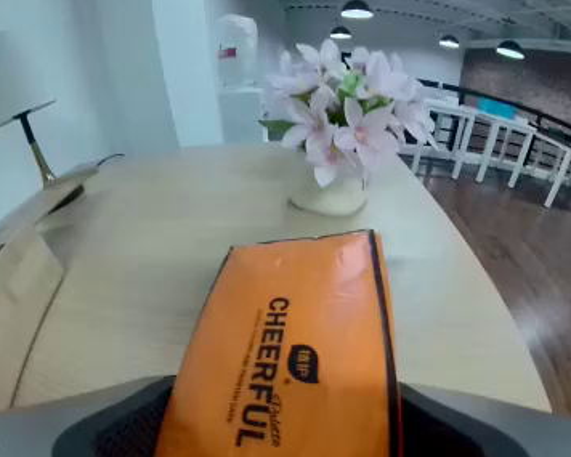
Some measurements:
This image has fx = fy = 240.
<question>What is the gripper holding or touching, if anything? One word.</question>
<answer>Pack</answer>
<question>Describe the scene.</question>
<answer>A gripper is at a light wooden table in an indoor space, with an orange pack in front of it. A pot of pale pink flowers stands further back on the table. Behind it are white tables, a dark wood floor and hanging lamps.</answer>
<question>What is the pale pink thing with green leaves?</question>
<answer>It is a bunch of flowers in a pale pot.</answer>
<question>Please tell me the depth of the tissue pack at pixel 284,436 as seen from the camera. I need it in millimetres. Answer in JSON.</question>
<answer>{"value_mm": 64}</answer>
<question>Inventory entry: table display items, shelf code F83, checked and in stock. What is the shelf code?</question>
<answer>The shelf code is F83.</answer>
